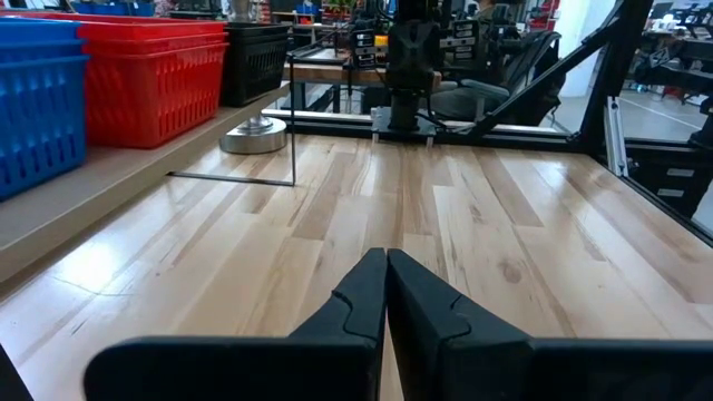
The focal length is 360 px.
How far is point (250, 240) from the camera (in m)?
0.405
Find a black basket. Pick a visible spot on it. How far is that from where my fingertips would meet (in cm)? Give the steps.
Where the fingertips would meet: at (392, 266), depth: about 11.0 cm
Black basket: at (256, 55), depth: about 33.0 cm
Ahead = object depth - fingertip depth = 33.0 - 11.0 = 22.0 cm
Right of the fingertips: about -10.4 cm
Down from the fingertips: about -15.6 cm
Total distance = sqrt(ahead^2 + right^2 + down^2) = sqrt(22.0^2 + (-10.4)^2 + (-15.6)^2) = 28.9 cm
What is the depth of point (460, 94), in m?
0.691
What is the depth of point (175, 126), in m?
0.243
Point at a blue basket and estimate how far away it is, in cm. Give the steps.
Pixel: (42, 146)
Opposite edges: (44, 59), (44, 181)
Size in pixels = 181 - 59 = 122 px
Physical size: about 5.7 cm
Distance from the camera = focal length * physical size / size in pixels = 360 * 5.7 / 122 = 16.8 cm
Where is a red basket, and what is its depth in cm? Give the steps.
Pixel: (152, 90)
Opposite edges: (154, 53), (161, 143)
Size in pixels = sqrt((161 - 154)^2 + (143 - 53)^2) = 90 px
Physical size: about 5.5 cm
Distance from the camera = focal length * physical size / size in pixels = 360 * 5.5 / 90 = 22.0 cm
